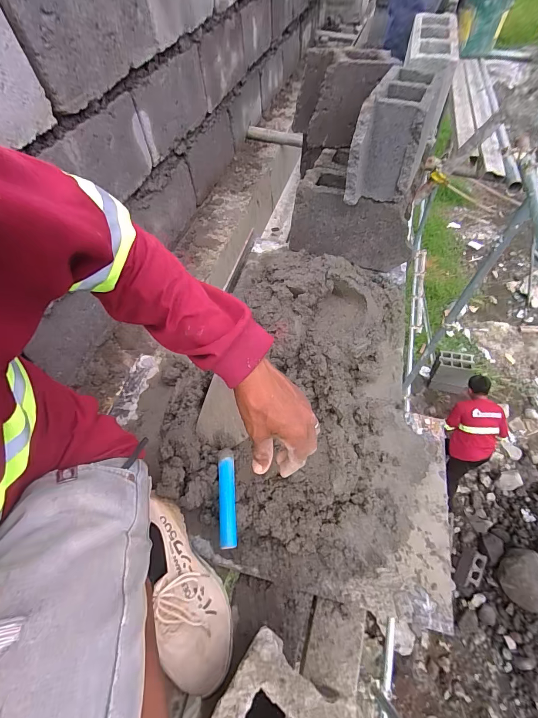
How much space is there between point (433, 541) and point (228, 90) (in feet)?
5.65

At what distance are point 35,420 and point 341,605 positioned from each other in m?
0.52

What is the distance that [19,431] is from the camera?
28.7cm

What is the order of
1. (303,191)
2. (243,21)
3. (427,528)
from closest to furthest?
(427,528), (303,191), (243,21)

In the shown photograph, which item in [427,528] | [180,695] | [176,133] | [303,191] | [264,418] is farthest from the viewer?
[176,133]

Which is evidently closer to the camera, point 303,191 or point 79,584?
point 79,584

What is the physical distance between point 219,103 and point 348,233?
90.8cm

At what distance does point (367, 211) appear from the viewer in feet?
2.83

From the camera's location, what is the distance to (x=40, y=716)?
0.610ft

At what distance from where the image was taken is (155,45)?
897 millimetres

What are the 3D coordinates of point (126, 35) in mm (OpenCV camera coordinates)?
(-335, -757, 780)

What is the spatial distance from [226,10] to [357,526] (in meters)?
1.75

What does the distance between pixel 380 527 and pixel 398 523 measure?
0.03 meters

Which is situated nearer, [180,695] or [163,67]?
[180,695]

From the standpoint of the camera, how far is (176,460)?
1.890 ft

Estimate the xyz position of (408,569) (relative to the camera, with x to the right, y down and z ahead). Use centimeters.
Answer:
(23.3, 35.0, 55.1)

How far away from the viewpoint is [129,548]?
324mm

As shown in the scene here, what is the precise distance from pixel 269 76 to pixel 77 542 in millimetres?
2329

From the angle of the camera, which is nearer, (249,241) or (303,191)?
(303,191)

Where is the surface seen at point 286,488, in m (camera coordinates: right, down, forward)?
(0.030, 0.216, 0.554)

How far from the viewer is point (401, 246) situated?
906 millimetres

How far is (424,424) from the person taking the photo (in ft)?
2.30

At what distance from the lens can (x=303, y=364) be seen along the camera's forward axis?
27.49 inches
